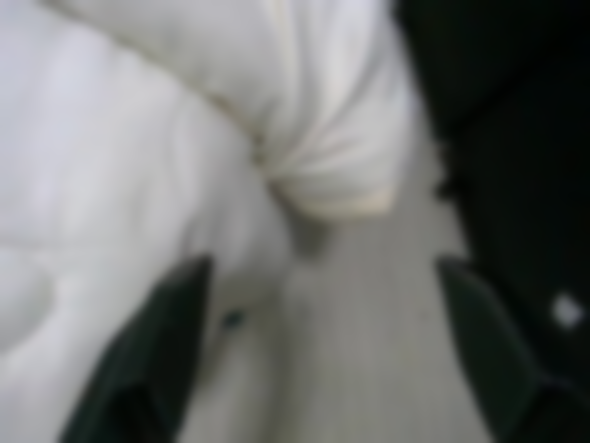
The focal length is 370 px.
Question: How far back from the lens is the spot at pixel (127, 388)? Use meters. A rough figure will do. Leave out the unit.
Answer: 0.07

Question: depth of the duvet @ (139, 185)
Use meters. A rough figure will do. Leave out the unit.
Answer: 0.13

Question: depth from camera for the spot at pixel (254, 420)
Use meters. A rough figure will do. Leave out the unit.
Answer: 0.52

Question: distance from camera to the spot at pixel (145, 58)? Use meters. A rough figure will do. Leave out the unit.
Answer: 0.15

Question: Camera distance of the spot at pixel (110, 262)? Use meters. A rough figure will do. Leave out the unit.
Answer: 0.12

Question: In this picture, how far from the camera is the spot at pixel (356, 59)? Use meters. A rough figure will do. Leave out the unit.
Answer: 0.19

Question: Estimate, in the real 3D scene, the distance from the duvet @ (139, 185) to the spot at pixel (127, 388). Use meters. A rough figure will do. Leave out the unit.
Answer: 0.08

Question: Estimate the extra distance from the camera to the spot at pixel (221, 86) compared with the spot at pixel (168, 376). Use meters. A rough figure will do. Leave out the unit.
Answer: 0.09

